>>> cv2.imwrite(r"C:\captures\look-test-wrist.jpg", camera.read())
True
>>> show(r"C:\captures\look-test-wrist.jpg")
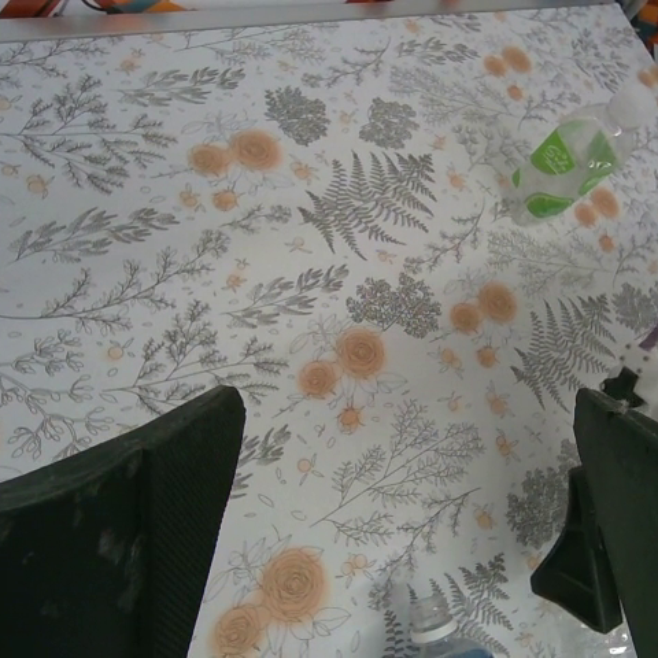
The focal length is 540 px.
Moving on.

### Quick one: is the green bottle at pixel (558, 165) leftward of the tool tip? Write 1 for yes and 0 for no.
0

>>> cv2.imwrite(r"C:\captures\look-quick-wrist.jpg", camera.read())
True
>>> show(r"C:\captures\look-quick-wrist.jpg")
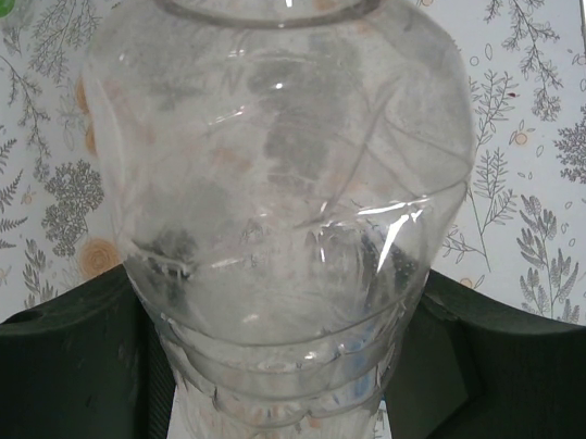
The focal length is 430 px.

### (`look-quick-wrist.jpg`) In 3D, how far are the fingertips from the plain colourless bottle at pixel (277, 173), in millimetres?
approx 185 mm

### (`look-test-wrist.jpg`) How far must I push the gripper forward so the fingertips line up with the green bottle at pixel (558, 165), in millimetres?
337 mm forward.

